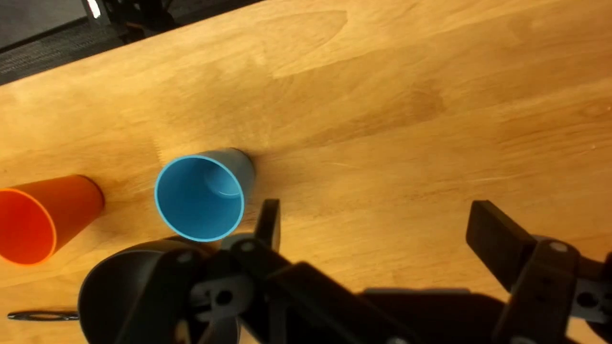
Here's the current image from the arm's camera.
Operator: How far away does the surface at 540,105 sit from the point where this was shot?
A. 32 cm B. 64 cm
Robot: A
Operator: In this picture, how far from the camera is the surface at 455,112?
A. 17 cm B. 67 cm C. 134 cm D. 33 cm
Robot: D
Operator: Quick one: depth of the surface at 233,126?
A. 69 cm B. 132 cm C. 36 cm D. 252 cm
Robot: C
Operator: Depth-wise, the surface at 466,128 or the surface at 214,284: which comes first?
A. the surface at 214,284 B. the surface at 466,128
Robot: A
